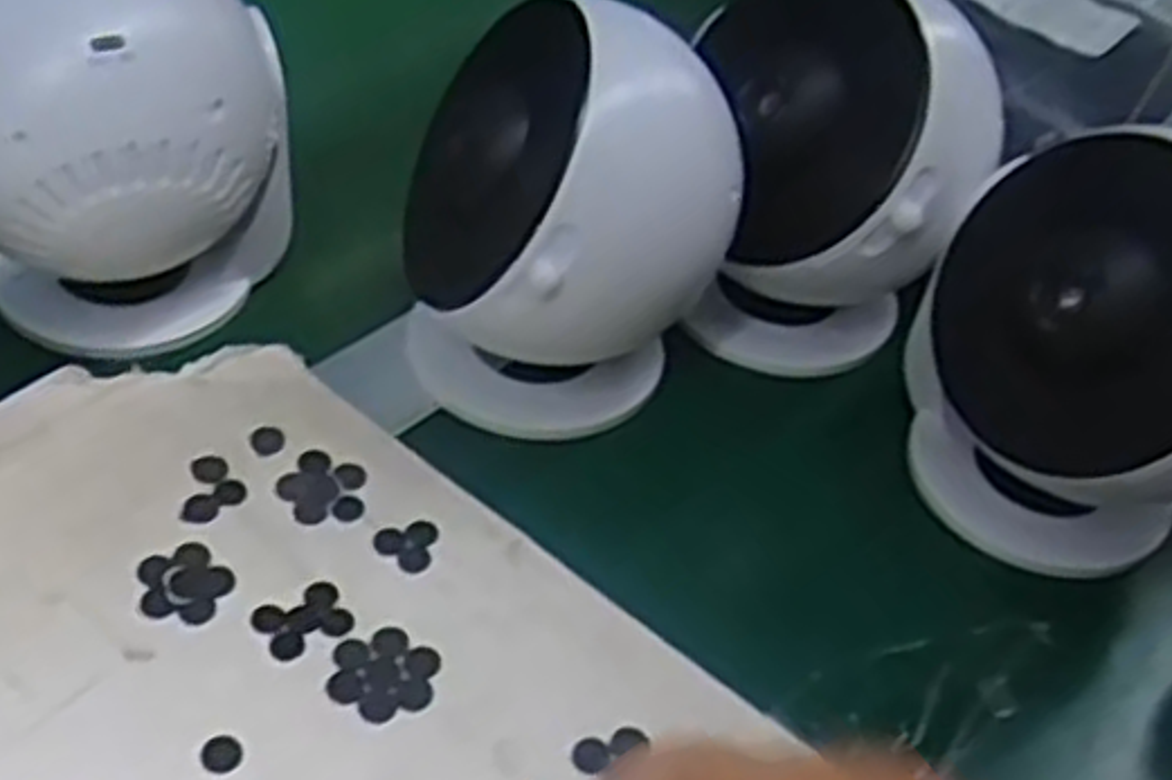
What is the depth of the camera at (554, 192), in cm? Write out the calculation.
Edge pixels: (573, 0), (573, 440)
Physical span ≈ 13.7 cm
Apparent span = 440 - 0 = 440 px
Focal length ≈ 1410 px
Depth = focal length · physical span / apparent span = 1410 · 13.7 / 440 = 43.9 cm
